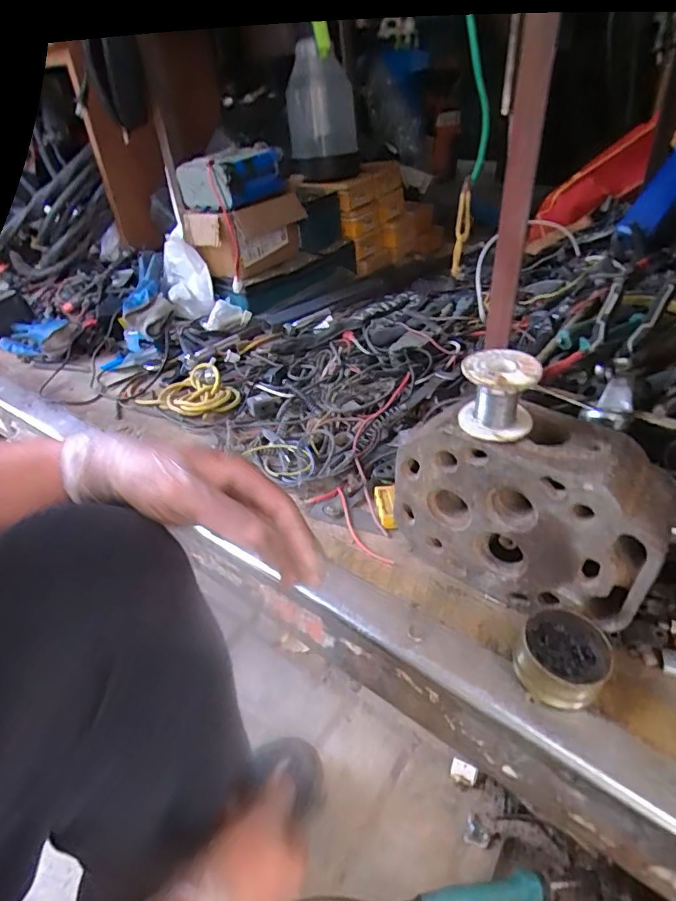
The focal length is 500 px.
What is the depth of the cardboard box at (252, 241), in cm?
94.4
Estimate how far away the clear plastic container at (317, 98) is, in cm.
101.8
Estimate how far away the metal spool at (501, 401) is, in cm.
37.8
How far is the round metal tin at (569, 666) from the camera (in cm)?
38.2
